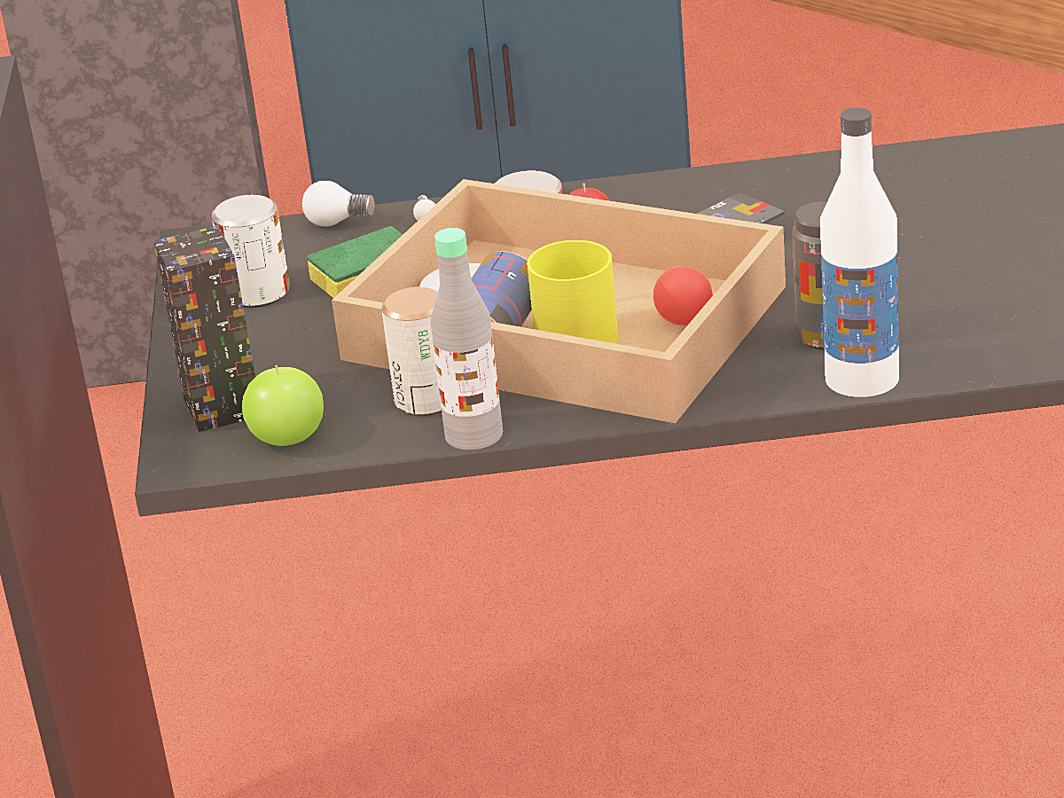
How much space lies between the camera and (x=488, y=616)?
3.84 metres

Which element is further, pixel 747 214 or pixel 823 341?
pixel 747 214

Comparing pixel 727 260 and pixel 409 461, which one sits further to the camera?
pixel 727 260

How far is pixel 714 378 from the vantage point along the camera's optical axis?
2.60 metres

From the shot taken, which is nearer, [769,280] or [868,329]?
[868,329]

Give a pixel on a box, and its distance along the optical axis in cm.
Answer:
[207,324], 253.9 cm

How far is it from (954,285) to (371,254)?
0.66 meters

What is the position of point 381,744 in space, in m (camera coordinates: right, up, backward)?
(-0.218, -0.502, -3.596)

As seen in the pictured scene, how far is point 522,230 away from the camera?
286.5cm

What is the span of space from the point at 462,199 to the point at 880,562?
50.43 inches

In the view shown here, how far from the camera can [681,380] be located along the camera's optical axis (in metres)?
2.52

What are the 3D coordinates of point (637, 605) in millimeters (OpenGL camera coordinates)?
(164, -319, -3830)

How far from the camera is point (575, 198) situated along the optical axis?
9.236 ft

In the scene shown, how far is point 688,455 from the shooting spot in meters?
4.18

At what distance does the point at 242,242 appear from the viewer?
2.77m

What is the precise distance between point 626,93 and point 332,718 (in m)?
1.36

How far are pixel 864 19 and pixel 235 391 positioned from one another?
3.35m

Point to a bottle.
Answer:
(464,350)

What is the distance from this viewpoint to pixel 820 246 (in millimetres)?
2556
